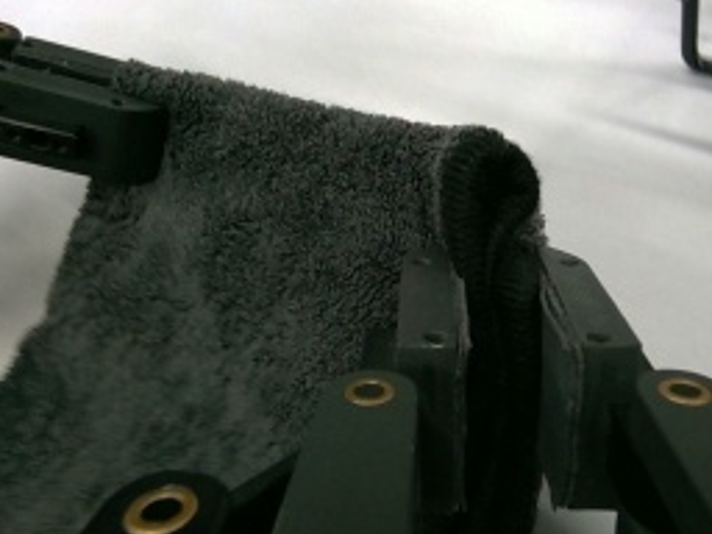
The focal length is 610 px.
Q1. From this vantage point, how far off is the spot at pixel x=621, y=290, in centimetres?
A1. 13.8 centimetres

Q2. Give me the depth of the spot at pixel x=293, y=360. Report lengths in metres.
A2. 0.123 metres

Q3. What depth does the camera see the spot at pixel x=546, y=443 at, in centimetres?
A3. 8.2 centimetres

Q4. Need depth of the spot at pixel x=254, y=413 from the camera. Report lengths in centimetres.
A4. 12.6 centimetres

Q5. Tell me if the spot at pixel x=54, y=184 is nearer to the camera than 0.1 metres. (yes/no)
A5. No

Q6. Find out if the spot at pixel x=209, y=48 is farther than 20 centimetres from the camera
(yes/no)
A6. Yes

